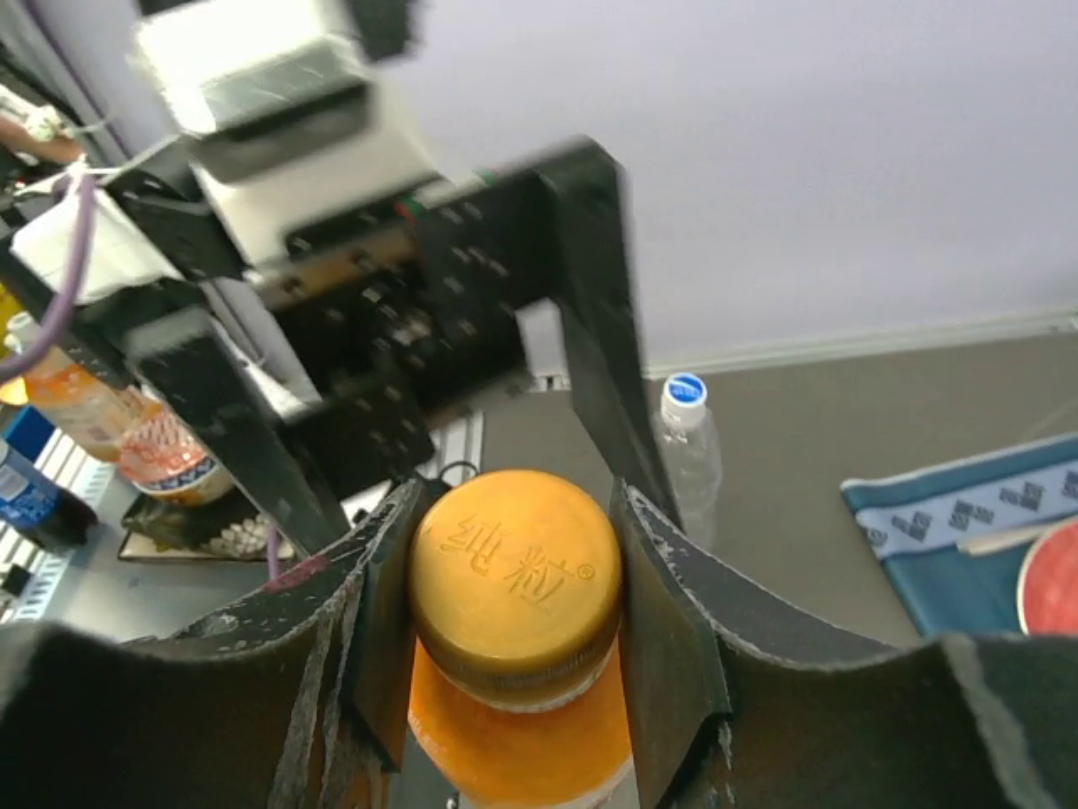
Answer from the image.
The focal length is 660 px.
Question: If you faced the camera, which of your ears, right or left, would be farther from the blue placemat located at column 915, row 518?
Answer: Right.

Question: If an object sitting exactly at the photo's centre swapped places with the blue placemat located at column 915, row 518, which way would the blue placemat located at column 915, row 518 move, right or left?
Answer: Left.

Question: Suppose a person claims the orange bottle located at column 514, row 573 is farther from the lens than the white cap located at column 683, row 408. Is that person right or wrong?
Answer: Wrong.

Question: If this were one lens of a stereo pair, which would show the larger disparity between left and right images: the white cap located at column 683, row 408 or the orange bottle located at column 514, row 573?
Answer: The orange bottle.

